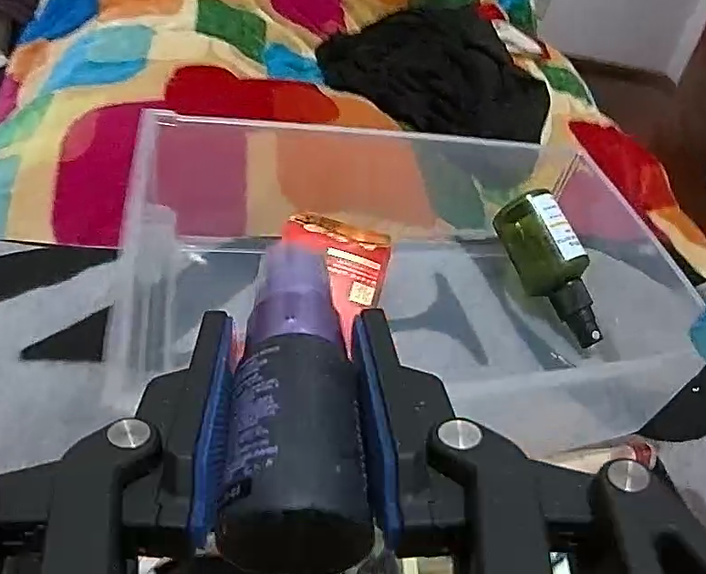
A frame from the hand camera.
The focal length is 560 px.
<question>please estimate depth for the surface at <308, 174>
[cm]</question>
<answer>28.8 cm</answer>
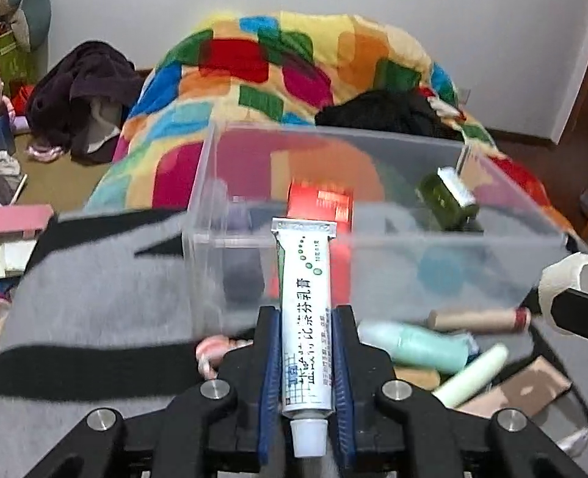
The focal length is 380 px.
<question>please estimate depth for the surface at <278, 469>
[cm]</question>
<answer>15.9 cm</answer>
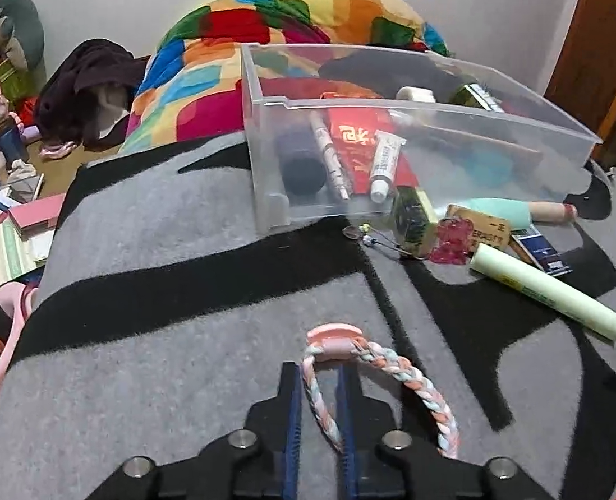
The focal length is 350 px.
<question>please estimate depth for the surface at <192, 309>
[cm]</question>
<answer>15.0 cm</answer>
